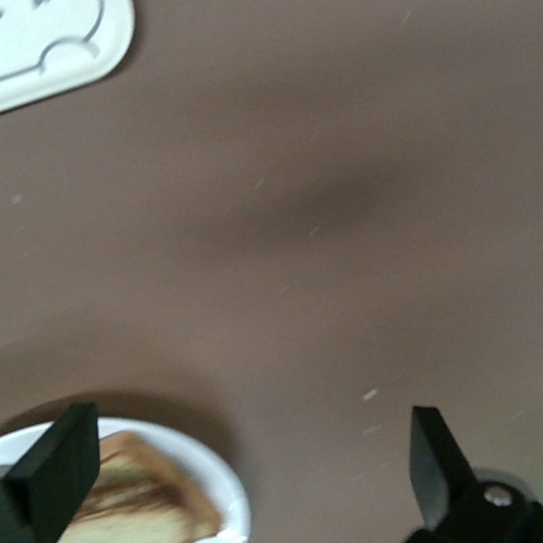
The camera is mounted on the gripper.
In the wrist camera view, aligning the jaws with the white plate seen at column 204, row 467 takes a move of 0.050 metres to the left and 0.130 metres down.
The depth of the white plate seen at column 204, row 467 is 0.365 metres.
